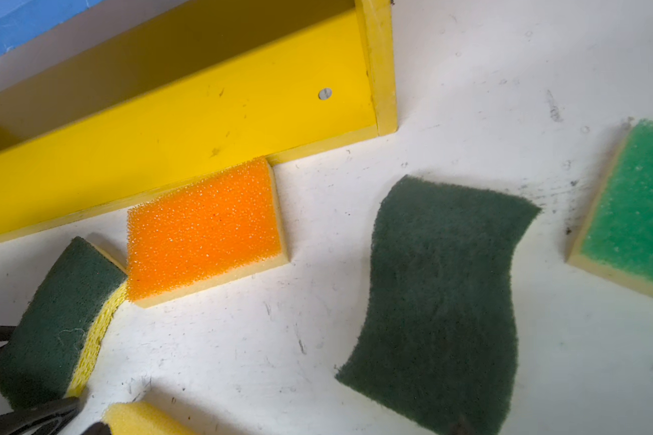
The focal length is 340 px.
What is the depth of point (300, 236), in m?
0.223
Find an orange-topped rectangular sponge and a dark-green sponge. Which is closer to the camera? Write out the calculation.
Orange-topped rectangular sponge: at (206, 235), depth ≈ 22.5 cm
Dark-green sponge: at (432, 362), depth ≈ 15.3 cm
Comparison: 15.3 < 22.5
Closer to the camera: dark-green sponge
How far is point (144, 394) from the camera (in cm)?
22.5
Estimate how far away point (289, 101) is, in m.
0.248
